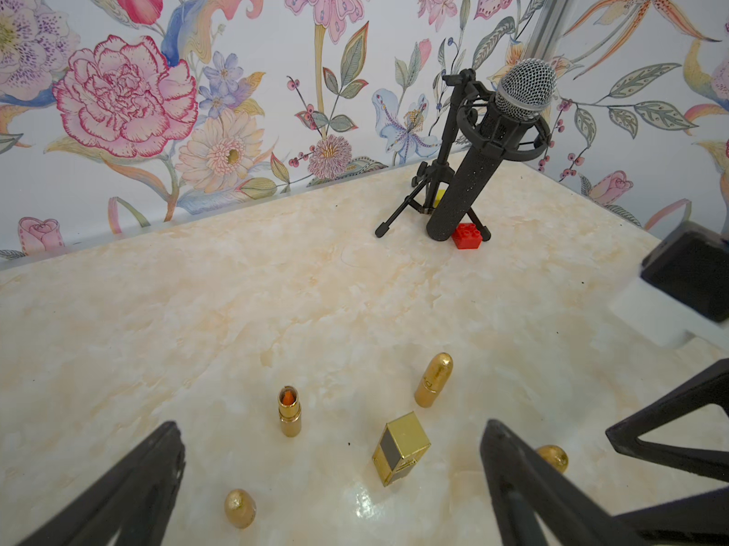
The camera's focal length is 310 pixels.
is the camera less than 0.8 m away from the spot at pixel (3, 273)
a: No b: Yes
b
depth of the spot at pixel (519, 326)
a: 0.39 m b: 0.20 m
a
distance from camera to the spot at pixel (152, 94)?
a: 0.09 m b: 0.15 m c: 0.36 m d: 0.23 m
c
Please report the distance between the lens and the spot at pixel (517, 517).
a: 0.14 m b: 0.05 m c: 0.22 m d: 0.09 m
d
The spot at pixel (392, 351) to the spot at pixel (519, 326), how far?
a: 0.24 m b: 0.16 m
b
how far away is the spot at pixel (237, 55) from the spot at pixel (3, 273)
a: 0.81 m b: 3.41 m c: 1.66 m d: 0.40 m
d
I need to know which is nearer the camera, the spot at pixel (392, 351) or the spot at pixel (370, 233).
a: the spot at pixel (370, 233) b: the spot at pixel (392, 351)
b
